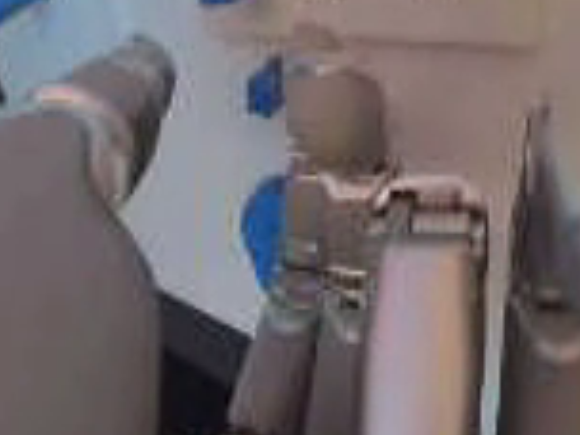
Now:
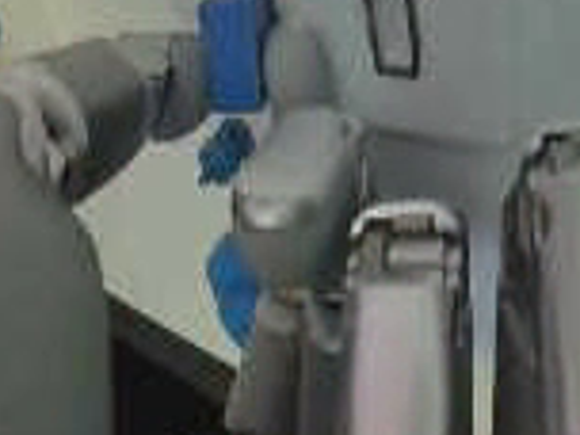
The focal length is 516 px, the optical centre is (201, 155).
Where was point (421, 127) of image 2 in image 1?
[457, 36]
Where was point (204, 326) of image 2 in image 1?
[226, 299]
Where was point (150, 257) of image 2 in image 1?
[178, 225]
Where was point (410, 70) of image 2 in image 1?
out of view
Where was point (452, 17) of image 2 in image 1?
out of view
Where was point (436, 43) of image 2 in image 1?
out of view
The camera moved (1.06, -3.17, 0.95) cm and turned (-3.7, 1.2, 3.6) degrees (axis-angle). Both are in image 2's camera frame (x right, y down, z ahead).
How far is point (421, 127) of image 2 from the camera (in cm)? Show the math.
In image 1: (457, 36)
Lens distortion: too large to triangulate
Depth by eye ≈ 11.8 cm
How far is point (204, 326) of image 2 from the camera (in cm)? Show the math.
In image 1: (226, 299)
Lens distortion: too large to triangulate
Depth by eye ≈ 29.2 cm
